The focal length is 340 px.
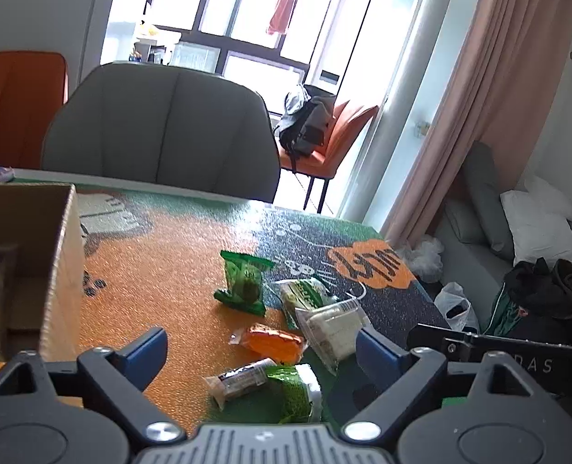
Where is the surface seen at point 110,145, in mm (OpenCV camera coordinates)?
(-342, -175, 596)

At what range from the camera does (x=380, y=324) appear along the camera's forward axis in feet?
1.25

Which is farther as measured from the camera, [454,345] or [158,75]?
[158,75]

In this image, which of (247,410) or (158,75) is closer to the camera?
(247,410)

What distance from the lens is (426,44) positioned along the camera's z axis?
1.55 meters

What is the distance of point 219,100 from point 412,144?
149.7cm

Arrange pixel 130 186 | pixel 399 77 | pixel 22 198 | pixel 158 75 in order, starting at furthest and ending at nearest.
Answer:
1. pixel 399 77
2. pixel 158 75
3. pixel 130 186
4. pixel 22 198

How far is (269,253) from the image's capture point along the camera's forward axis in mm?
434

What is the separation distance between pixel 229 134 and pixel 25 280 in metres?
0.50

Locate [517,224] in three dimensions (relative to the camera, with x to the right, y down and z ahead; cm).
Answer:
(132.2, -6.2, 162.2)

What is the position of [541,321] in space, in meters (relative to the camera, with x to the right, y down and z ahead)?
(1.166, 0.379, 1.183)

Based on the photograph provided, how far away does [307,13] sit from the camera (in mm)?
2720

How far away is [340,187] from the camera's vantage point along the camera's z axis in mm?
2224

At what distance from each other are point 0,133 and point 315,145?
5.312ft

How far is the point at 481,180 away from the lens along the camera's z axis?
181.8cm

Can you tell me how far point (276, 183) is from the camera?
667 millimetres

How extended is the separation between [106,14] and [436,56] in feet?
5.37

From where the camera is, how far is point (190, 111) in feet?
2.13

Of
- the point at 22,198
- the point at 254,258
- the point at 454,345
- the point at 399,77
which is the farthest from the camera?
the point at 399,77

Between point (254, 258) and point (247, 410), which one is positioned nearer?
point (247, 410)

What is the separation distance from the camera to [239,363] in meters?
0.27

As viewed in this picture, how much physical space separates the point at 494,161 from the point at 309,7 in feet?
6.92

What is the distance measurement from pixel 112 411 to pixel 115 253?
310mm
